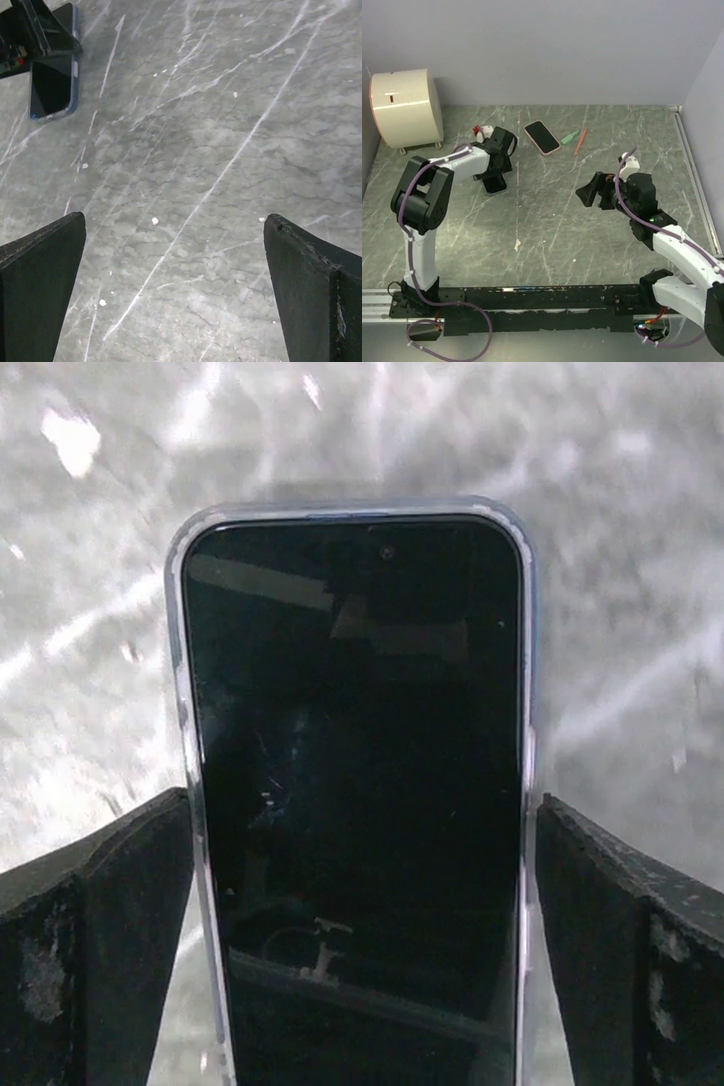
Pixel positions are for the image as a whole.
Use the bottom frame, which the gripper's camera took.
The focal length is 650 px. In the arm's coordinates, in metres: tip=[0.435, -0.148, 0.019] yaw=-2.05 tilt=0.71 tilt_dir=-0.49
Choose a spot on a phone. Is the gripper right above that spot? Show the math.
Phone: at (358, 709)
Going straight down, the gripper lands at: (368, 804)
Offset right in the picture ≈ -0.002 m
Offset up in the picture ≈ 0.023 m
Picture right, in the arm's axes = (cos(yaw), sin(yaw)) = (cos(-2.05), sin(-2.05)) = (-0.461, -0.887)
Picture up, in the arm's axes = (-sin(yaw), cos(yaw)) = (0.887, -0.461)
Move = offset right * picture right + offset up * picture up = -0.002 * (-0.461, -0.887) + 0.023 * (0.887, -0.461) = (0.021, -0.009) m
Goal = tip + move = (0.435, -0.148) + (0.021, -0.009) = (0.456, -0.157) m
Length of the move = sqrt(0.021^2 + (-0.009)^2) = 0.023 m
Lined up (within 0.02 m)? 0.023 >= 0.02, so no
